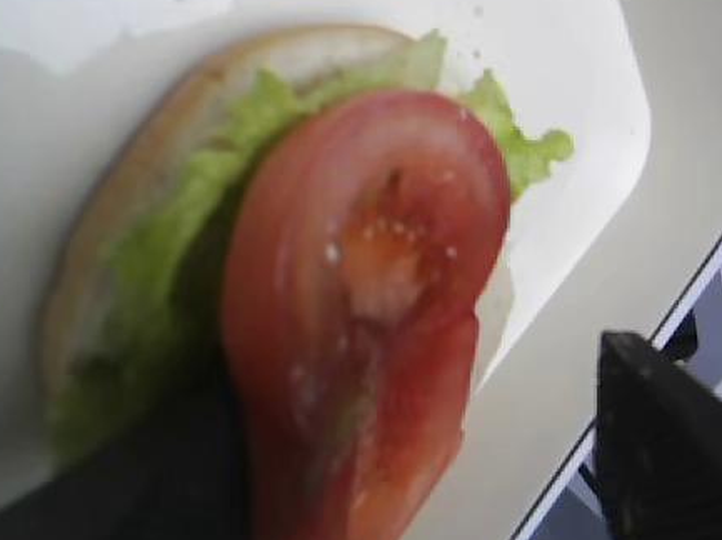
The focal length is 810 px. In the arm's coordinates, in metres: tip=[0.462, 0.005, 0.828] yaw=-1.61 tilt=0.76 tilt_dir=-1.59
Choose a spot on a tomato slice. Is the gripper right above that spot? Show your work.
Tomato slice: at (366, 344)
Where the gripper would land: (419, 380)
Error right in the image ≈ -0.011 m
Error up in the image ≈ 0.012 m
Image right, in the arm's axes = (cos(yaw), sin(yaw)) = (cos(-1.61), sin(-1.61)) = (-0.039, -0.999)
Image up, in the arm's axes = (-sin(yaw), cos(yaw)) = (0.999, -0.039)
Move = error right × image right + error up × image up = -0.011 × (-0.039, -0.999) + 0.012 × (0.999, -0.039) = (0.012, 0.011) m
Goal = tip + move = (0.462, 0.005) + (0.012, 0.011) = (0.474, 0.016) m
Distance to move = √(0.012² + 0.011²) = 0.016 m
Lined up (within 0.02 m)? 0.016 < 0.02, so yes
